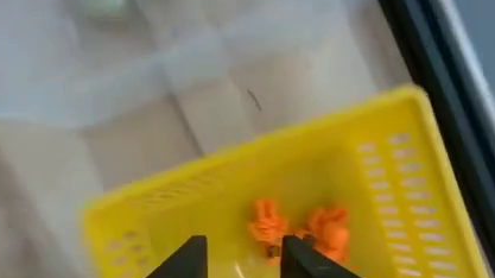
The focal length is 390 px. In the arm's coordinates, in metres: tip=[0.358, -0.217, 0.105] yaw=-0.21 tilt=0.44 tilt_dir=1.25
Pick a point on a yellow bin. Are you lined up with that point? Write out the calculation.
Yellow bin: pixel (361, 159)
Where the gripper would land: (224, 241)
Error right in the picture: about 0.074 m
Error up in the picture: about 0.044 m
Picture right, in the arm's axes = (cos(yaw), sin(yaw)) = (cos(-0.21), sin(-0.21)) = (0.978, -0.208)
Picture up, in the arm's axes = (-sin(yaw), cos(yaw)) = (0.208, 0.978)
Move = error right * picture right + error up * picture up = 0.074 * (0.978, -0.208) + 0.044 * (0.208, 0.978) = (0.082, 0.028) m
New position = tip + move = (0.358, -0.217) + (0.082, 0.028) = (0.440, -0.189) m
Length of the move = sqrt(0.082^2 + 0.028^2) = 0.087 m
Lined up (within 0.02 m)? 0.087 >= 0.02, so no
